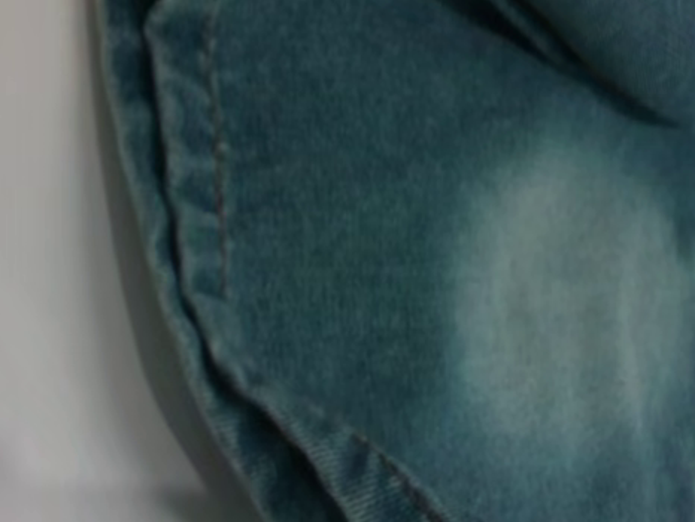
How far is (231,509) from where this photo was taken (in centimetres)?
18.3

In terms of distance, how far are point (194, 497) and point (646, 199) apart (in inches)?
8.74

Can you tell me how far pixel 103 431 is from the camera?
6.45 inches

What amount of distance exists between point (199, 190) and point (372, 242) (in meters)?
0.05

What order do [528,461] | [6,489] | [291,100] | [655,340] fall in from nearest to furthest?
[6,489] → [291,100] → [528,461] → [655,340]

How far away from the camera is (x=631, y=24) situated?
0.887 ft

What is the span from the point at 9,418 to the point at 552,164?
18.7 cm

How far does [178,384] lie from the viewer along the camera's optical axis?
17.6 centimetres

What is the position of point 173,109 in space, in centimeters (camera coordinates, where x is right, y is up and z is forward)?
(-3.4, 3.0, 17.8)

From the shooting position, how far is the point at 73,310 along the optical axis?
0.16 metres

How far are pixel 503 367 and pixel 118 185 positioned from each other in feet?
0.42

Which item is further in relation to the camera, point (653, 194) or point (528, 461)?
point (653, 194)

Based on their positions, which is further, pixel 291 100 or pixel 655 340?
pixel 655 340

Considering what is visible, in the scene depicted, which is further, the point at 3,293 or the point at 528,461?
the point at 528,461

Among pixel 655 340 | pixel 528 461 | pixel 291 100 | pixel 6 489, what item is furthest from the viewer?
pixel 655 340

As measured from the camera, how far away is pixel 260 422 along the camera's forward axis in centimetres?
18.2

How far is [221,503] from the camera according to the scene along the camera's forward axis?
18.1 cm

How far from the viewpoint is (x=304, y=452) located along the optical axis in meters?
0.18

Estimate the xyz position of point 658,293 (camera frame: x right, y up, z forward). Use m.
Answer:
(0.114, -0.012, 0.336)

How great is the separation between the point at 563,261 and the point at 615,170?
0.05m

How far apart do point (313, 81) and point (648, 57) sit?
0.411ft

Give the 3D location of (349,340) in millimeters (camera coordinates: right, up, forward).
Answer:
(1, -18, 206)

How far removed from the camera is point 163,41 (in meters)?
0.18
